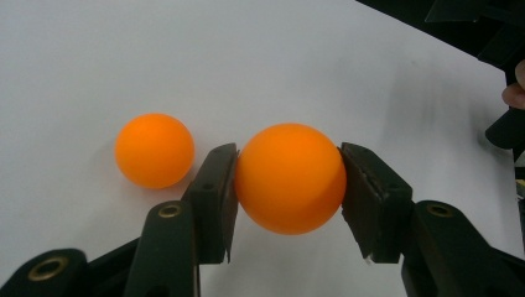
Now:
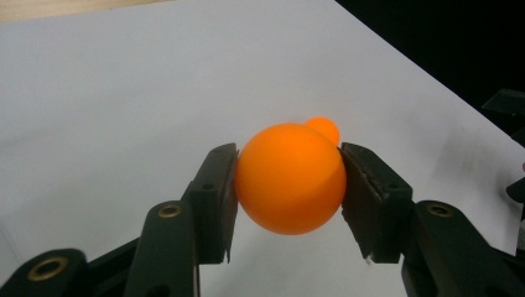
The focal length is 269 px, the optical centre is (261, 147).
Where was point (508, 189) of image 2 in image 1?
[488, 134]
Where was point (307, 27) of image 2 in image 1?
out of view
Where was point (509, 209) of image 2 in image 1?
[496, 160]
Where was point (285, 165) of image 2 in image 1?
moved
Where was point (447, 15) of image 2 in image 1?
out of view
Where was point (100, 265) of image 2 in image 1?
on the gripper
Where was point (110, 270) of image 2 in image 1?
on the gripper
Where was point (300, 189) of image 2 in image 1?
moved
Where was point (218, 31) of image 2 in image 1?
out of view
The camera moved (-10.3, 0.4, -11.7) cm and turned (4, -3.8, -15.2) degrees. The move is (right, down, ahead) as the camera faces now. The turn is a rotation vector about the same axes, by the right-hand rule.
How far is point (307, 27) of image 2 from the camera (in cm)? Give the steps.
Match in image 1: out of view, so can't triangulate
Depth ≈ 42.2 cm
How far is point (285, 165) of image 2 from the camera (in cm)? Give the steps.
Match in image 1: it moved, so can't triangulate
Depth ≈ 7.4 cm
